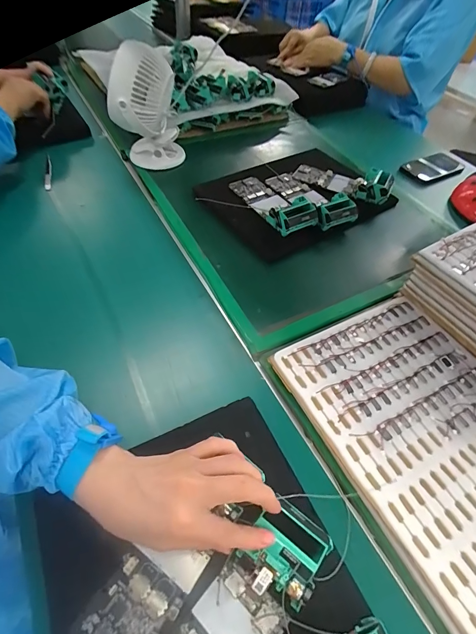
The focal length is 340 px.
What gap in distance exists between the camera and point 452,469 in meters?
0.357

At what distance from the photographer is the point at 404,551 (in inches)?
12.30

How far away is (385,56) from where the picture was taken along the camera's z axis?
855 mm

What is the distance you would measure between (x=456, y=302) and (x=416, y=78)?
0.745 meters

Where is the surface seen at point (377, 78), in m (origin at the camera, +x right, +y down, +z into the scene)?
(0.364, -0.621, 0.896)

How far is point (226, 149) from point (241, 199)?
0.774ft

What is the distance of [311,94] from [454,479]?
0.922 metres

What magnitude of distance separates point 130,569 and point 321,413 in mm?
237

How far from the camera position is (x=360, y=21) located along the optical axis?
3.002 ft

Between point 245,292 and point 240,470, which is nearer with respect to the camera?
point 240,470

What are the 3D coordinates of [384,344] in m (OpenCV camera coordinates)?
(0.192, 0.036, 0.452)

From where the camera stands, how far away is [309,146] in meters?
0.785

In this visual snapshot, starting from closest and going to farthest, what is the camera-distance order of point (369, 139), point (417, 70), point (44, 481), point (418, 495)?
1. point (44, 481)
2. point (418, 495)
3. point (417, 70)
4. point (369, 139)

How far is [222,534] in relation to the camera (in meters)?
0.278

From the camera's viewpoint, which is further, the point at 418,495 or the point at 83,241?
the point at 83,241

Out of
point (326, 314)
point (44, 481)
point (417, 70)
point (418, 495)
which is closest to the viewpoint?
point (44, 481)

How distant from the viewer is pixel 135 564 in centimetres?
30.8

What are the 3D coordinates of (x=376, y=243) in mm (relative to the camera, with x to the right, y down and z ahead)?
(262, -140, 653)

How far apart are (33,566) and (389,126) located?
48.47 inches

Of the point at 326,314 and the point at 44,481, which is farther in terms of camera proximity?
the point at 326,314

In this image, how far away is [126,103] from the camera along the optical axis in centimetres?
55.8

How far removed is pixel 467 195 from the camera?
684 millimetres

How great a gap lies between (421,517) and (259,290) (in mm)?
355
